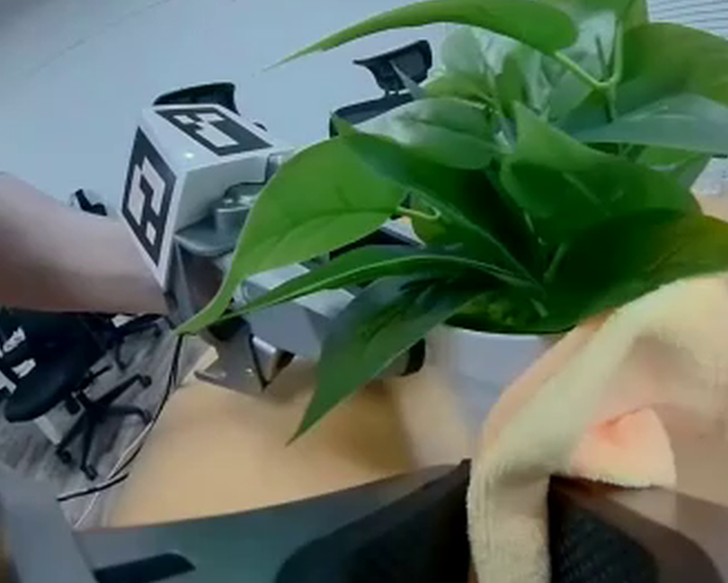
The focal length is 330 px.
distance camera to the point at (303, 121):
233 centimeters
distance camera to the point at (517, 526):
8 centimeters
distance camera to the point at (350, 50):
210 centimeters
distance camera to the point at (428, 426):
19 centimeters
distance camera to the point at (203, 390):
30 centimeters
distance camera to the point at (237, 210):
17 centimeters
